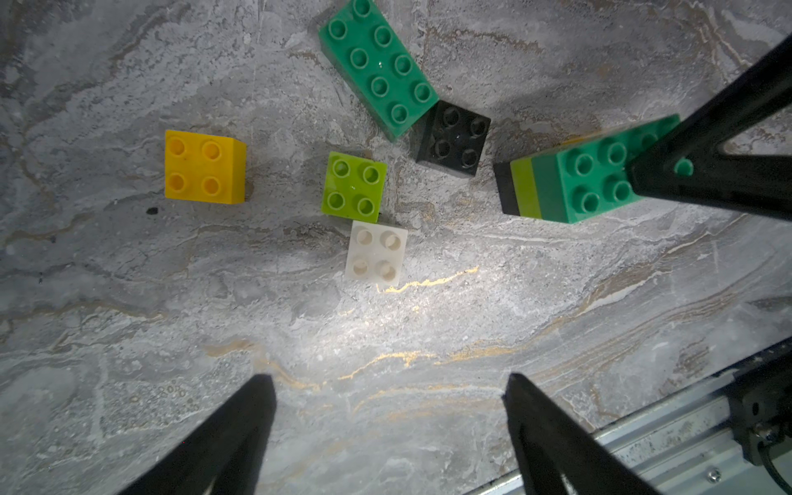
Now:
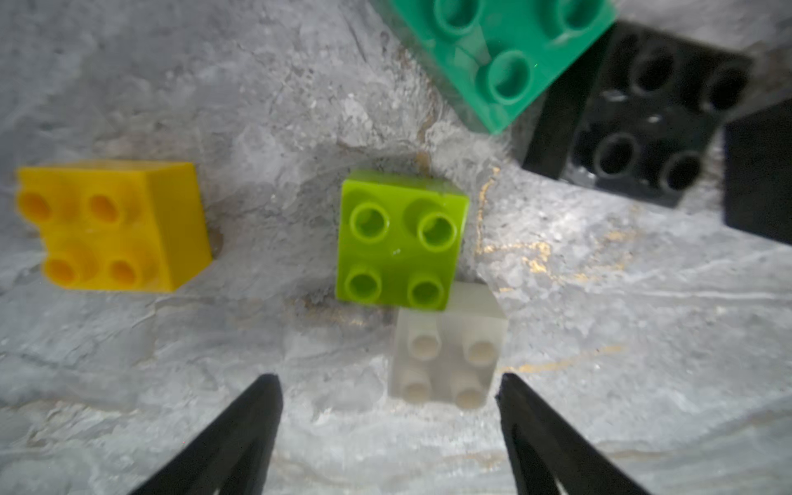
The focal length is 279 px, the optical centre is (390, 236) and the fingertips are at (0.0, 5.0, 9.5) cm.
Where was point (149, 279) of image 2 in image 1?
[223, 192]
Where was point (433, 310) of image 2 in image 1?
[370, 220]
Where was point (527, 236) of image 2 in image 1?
[421, 199]
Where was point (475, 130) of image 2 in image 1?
[392, 140]
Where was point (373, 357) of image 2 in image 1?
[335, 272]
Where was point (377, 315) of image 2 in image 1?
[340, 243]
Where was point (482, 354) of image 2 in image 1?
[395, 244]
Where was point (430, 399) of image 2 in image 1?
[369, 277]
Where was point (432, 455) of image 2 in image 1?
[370, 354]
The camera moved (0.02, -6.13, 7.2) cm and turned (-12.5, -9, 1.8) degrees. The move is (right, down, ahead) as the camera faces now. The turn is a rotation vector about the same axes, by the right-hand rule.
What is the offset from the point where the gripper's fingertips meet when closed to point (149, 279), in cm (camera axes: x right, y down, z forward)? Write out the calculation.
Same point in image 1: (223, 192)
Lens distortion: small
With the camera's turn undone = (223, 192) rotated by (12.5, 9, -1.8) degrees = (268, 137)
Parallax in y = 137 − 279 = -142 px
Pixels from centre = 137 − 236 = -99 px
Depth = (focal length × move down − pixels from centre × move ahead) ÷ parallax = (279 × (-6.13) − (-99) × 7.2) ÷ (-142) = (-1710.27 − (-712.8)) ÷ (-142) = -997.47 ÷ (-142) = 7.0 cm
Right of the camera = (x − centre x) × depth ÷ focal length = (149 − 390) × 7.0 ÷ 279 = -6.0 cm
Down from the camera = (y − centre y) × depth ÷ focal length = (279 − 236) × 7.0 ÷ 279 = 1.1 cm
From the fingertips = (right, down, depth) − fingertips = (-6.0, 1.1, 7.0) − (0.0, 5.0, 9.5) = (-6.0, -3.9, -2.5) cm
Is that point where the fingertips would close? no
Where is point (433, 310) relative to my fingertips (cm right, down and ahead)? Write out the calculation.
Same point in image 1: (370, 220)
Lens distortion: small
With the camera's turn undone = (370, 220) rotated by (12.5, 9, -1.8) degrees = (413, 157)
Parallax in y = 157 − 310 = -153 px
Pixels from centre = 157 − 236 = -79 px
Depth = (focal length × move down − pixels from centre × move ahead) ÷ parallax = (279 × (-6.13) − (-79) × 7.2) ÷ (-153) = (-1710.27 − (-568.8)) ÷ (-153) = -1141.47 ÷ (-153) = 7.5 cm
Right of the camera ≈ 1.1 cm
Down from the camera ≈ 1.8 cm
From the fingertips = (right, down, depth) − fingertips = (1.1, 1.8, 7.5) − (0.0, 5.0, 9.5) = (1.1, -3.2, -2.0) cm
Is that point where the fingertips would close? no
